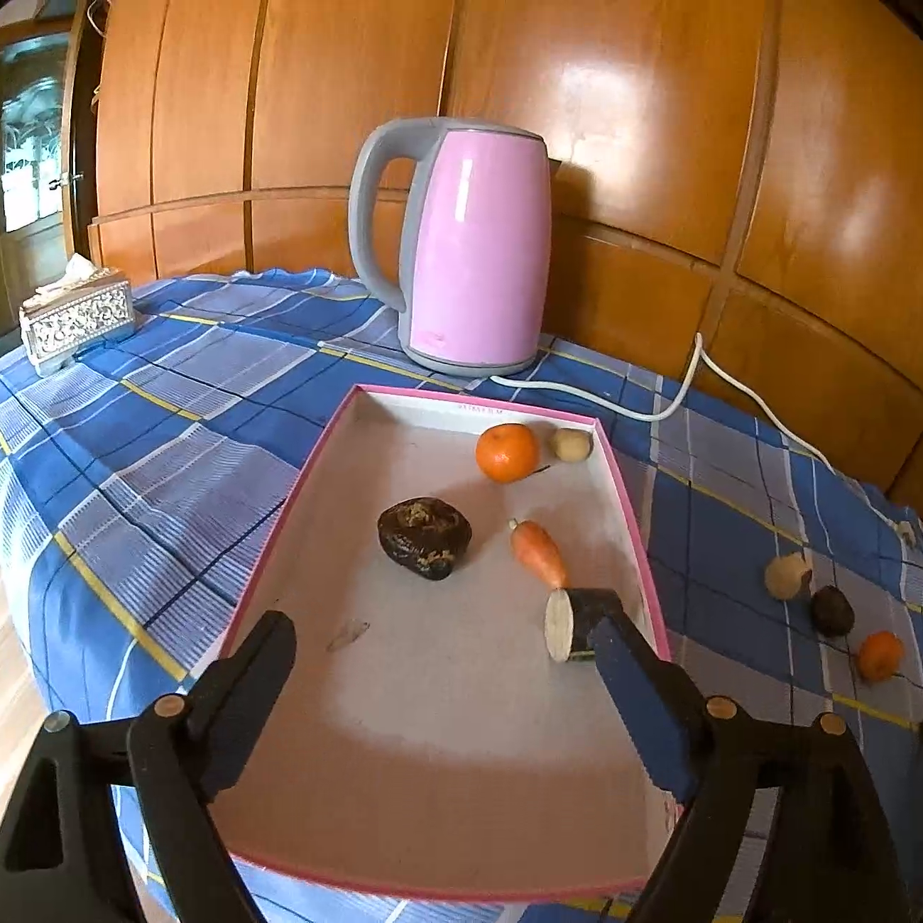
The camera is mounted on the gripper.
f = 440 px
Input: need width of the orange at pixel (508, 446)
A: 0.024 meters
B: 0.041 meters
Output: B
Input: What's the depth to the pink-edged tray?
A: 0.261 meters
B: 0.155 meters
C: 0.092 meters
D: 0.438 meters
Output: B
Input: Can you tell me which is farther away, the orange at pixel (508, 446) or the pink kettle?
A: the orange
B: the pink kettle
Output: B
